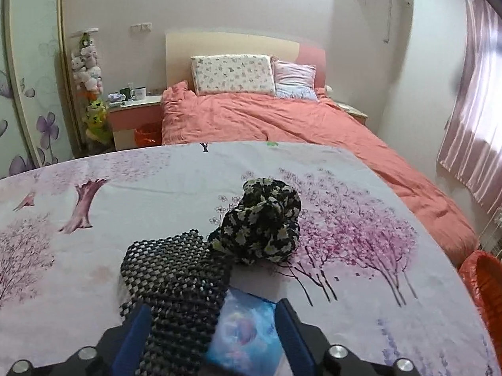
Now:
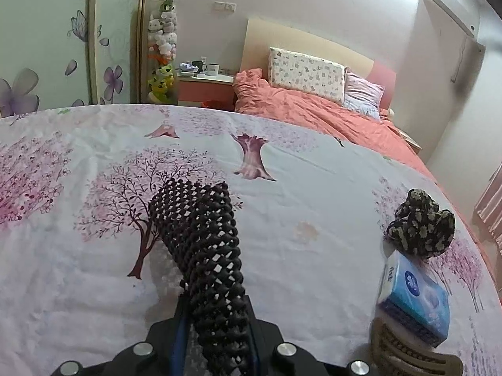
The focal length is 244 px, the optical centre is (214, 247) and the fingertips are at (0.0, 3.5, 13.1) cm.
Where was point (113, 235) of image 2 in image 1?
out of view
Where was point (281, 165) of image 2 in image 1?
[107, 205]
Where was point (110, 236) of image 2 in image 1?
out of view
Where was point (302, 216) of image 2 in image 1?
[101, 260]
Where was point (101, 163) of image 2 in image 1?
out of view
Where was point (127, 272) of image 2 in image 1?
out of view
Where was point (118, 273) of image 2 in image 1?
out of view
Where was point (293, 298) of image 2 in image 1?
[65, 339]
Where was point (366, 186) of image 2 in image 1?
[212, 192]
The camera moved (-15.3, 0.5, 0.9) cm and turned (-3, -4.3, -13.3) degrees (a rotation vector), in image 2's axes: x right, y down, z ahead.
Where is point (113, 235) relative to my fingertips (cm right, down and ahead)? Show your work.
Match in image 1: out of view, so can't triangulate
Depth by eye ≈ 15.3 cm
Right of the camera ≈ -6.7 cm
Down from the camera ≈ -0.7 cm
Offset = (right, down, depth) - fingertips = (-6.7, -0.7, 15.3) - (0.0, 3.5, 13.1) = (-6.7, -4.2, 2.2) cm
Between the fingers? no
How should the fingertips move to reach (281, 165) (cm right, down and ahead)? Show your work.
Match in image 1: (107, 205)
Lens distortion: too large to triangulate
Depth by eye ≈ 23.9 cm
Right of the camera ≈ 7.1 cm
Down from the camera ≈ -8.6 cm
Offset = (right, down, depth) - fingertips = (7.1, -8.6, 23.9) - (0.0, 3.5, 13.1) = (7.1, -12.1, 10.8) cm
Between the fingers? no
